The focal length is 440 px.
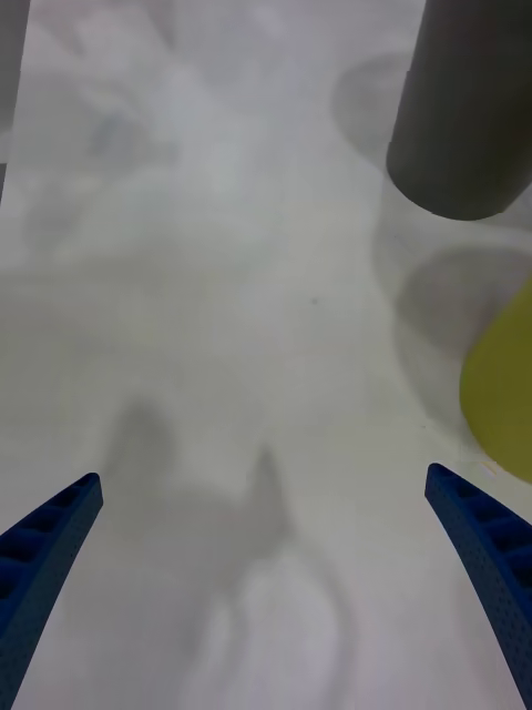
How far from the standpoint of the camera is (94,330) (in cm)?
39.1

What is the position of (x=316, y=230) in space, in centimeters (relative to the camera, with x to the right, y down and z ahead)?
(5.7, -13.3, 45.2)

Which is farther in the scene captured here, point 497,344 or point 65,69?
point 65,69

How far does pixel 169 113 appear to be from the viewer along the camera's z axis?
499 millimetres

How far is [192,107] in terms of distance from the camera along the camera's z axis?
0.506 metres

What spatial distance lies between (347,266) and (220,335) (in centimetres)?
14.9

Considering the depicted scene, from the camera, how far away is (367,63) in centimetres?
55.6

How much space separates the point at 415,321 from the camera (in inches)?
16.54

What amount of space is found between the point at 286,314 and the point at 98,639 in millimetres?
297

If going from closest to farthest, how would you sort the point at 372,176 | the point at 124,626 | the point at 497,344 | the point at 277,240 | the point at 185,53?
the point at 124,626 < the point at 497,344 < the point at 277,240 < the point at 372,176 < the point at 185,53

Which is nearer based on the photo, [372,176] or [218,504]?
[218,504]

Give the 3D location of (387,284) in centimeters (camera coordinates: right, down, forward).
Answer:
(12.5, -7.3, 43.4)

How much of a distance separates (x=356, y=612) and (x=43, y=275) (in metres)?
0.396

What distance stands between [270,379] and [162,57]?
44.1 centimetres

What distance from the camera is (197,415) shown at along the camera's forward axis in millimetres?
368

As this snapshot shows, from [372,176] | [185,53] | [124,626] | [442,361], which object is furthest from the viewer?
[185,53]

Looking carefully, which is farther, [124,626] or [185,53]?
[185,53]

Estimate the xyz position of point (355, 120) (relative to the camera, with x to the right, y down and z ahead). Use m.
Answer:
(0.112, -0.285, 0.517)

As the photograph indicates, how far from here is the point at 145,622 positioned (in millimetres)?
308

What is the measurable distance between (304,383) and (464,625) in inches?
8.78

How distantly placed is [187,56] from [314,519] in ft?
1.835

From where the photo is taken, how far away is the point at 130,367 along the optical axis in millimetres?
379

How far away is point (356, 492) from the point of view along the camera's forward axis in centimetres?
35.6
